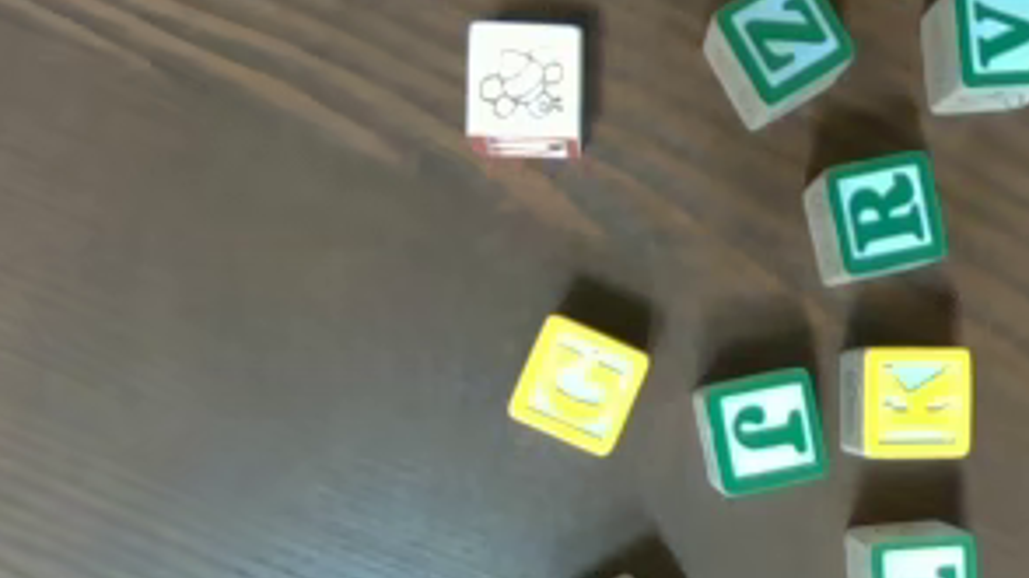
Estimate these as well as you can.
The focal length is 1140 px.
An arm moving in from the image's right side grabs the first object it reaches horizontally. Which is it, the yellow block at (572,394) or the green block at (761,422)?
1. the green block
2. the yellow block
1.
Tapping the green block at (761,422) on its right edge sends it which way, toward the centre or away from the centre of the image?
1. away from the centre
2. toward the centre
2.
